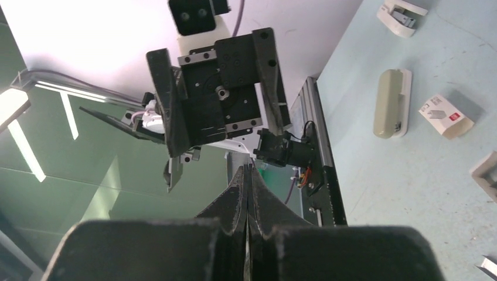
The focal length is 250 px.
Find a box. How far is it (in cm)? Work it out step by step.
Pixel: (444, 116)
Edge pixels: (426, 102), (463, 133)
Span in the image = sqrt((463 - 426)^2 + (133 - 102)^2) = 48 px
True span: about 5.4 cm
Depth = focal length * true span / span in the image = 250 * 5.4 / 48 = 28.1 cm
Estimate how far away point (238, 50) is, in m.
0.256
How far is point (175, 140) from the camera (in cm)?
18.9
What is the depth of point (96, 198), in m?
1.853
